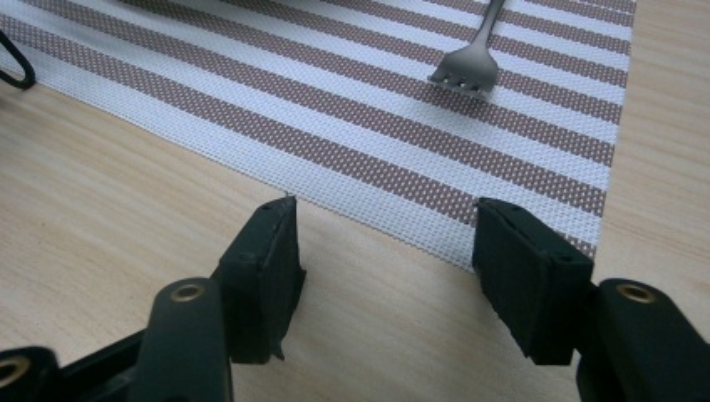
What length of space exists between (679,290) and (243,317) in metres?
0.122

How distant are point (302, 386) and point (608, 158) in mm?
128

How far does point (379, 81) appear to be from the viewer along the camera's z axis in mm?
151

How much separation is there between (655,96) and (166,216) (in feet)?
0.633

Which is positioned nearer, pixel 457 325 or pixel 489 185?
pixel 457 325

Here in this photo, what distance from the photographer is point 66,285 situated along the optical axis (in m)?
0.108

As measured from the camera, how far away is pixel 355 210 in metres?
0.120

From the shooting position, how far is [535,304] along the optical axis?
6.7 centimetres

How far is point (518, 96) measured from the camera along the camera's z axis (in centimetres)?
14.7

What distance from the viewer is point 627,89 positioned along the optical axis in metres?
0.149

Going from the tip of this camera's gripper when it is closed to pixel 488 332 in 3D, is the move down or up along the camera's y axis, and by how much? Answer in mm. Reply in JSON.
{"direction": "down", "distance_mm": 30}

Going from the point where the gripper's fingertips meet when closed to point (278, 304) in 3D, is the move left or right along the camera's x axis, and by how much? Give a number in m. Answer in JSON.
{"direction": "left", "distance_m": 0.024}

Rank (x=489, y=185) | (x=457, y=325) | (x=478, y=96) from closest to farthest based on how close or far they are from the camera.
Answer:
(x=457, y=325) < (x=489, y=185) < (x=478, y=96)

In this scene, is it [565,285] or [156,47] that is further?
[156,47]

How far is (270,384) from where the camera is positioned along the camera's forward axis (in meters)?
0.094

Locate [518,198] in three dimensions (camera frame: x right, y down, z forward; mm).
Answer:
(55, -1, 122)

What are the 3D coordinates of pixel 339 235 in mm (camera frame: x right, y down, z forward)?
(-5, 11, 115)

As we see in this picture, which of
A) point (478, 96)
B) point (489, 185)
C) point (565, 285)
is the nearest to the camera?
point (565, 285)

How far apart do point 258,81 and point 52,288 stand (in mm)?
101

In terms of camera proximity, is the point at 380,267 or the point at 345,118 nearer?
the point at 380,267

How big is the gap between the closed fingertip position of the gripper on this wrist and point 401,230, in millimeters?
7

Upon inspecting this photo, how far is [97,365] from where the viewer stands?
0.189 feet

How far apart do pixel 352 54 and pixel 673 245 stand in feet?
0.448

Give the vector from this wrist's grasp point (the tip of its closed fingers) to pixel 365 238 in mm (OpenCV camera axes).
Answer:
(-5, 5, 3)

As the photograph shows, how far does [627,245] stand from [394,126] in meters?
0.086

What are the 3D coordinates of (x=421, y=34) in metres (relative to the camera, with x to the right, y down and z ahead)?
(0.031, -0.077, 0.168)

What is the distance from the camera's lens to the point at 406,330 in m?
0.100
